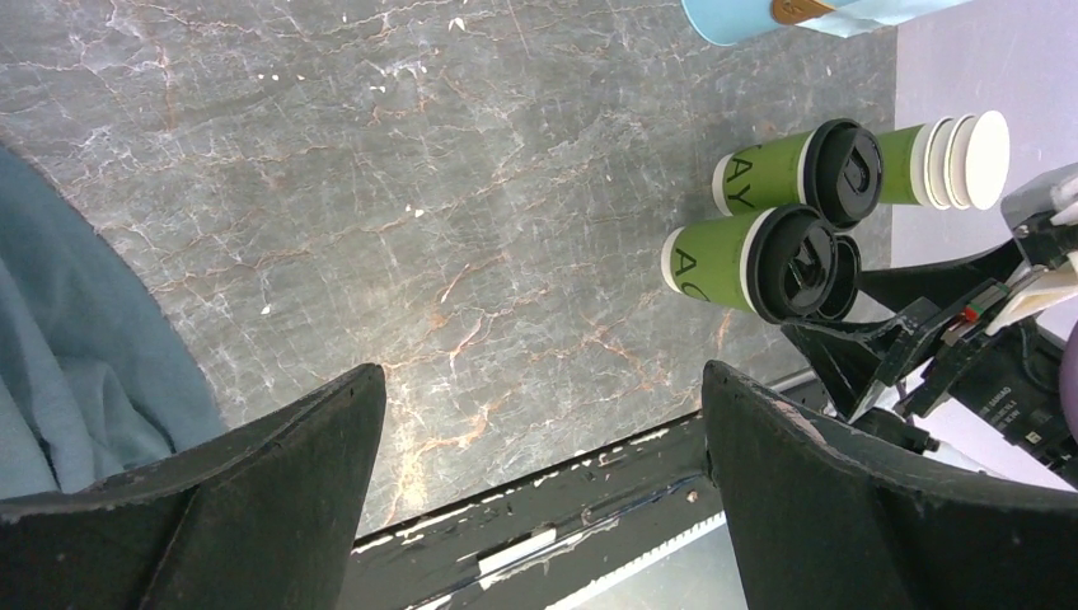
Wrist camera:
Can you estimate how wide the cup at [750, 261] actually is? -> Roughly 7.8 centimetres
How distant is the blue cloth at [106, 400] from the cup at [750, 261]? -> Roughly 38.2 centimetres
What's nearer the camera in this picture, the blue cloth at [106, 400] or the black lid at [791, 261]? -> The blue cloth
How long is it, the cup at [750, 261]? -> Roughly 13.1 centimetres
